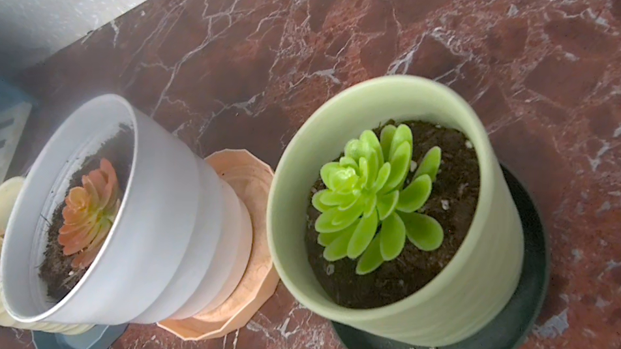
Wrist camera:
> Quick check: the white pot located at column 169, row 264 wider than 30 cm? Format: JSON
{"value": false}
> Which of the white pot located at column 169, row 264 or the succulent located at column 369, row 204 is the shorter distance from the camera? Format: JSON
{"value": "succulent"}
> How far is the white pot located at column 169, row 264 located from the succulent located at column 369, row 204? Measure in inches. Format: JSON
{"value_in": 5.0}
